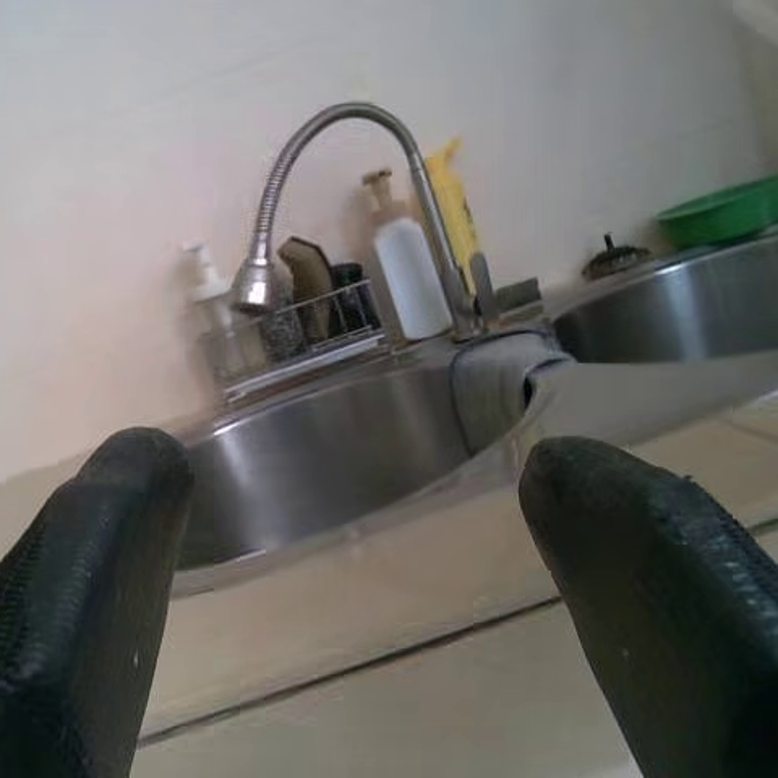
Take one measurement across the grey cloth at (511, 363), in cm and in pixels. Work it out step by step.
Actual size ~ 10.6 cm
Edge pixels: (459, 417), (542, 333)
Size in the image = sqrt((542 - 459)**2 + (417 - 333)**2) = 118 px
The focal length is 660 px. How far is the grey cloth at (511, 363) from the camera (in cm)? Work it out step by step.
Distance from the camera = focal length * actual size / size in the image = 660 * 10.6 / 118 = 59.3 cm
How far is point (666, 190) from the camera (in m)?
0.81
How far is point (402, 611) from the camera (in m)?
0.25
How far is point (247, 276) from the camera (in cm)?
52.6
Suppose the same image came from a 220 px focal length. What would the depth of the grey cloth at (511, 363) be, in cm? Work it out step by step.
Distance from the camera = focal length * actual size / size in the image = 220 * 10.6 / 118 = 19.8 cm
